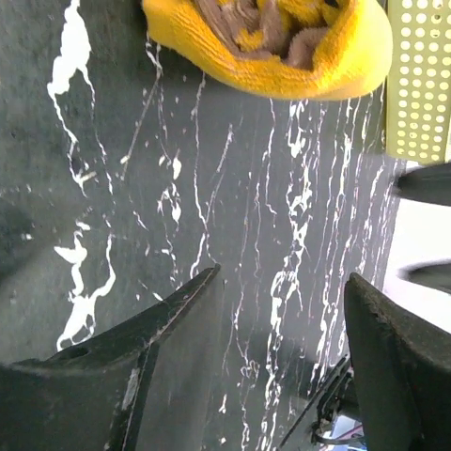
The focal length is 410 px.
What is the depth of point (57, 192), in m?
0.138
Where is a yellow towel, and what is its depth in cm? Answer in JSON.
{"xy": [287, 49], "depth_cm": 14.2}
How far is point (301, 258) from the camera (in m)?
0.368
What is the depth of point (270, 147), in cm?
26.9
